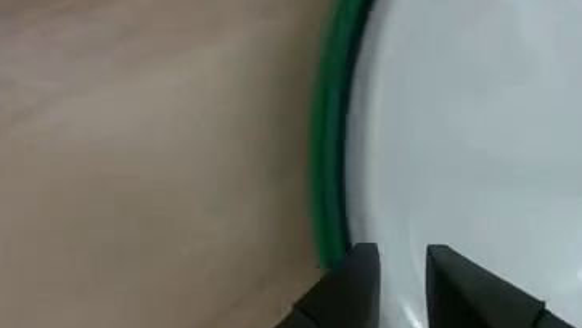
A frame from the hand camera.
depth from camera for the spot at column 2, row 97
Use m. ~0.132 meters
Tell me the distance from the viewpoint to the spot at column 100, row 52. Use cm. ~14.1 centimeters
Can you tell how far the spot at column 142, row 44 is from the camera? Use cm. ~14.5 centimeters
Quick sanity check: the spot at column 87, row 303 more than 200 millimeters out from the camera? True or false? false
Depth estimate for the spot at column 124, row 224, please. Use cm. ~14.3 centimeters
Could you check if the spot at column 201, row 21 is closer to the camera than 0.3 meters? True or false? true
